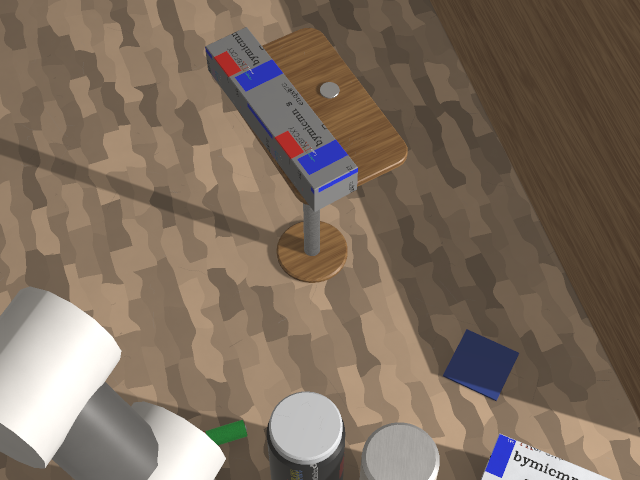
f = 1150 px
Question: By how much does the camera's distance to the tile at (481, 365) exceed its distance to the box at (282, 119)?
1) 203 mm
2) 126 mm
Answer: 1) 203 mm

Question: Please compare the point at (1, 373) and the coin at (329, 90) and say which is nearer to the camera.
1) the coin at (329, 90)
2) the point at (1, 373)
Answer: 2) the point at (1, 373)

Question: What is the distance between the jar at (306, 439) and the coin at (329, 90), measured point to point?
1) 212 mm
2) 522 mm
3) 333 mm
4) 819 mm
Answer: 3) 333 mm

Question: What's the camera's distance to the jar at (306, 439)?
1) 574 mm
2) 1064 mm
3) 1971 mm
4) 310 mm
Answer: 2) 1064 mm

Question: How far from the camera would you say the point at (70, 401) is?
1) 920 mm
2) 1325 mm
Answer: 1) 920 mm

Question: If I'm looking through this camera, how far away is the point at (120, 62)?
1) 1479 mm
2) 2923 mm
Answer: 1) 1479 mm

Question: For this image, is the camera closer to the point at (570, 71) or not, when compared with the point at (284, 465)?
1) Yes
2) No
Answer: 2) No

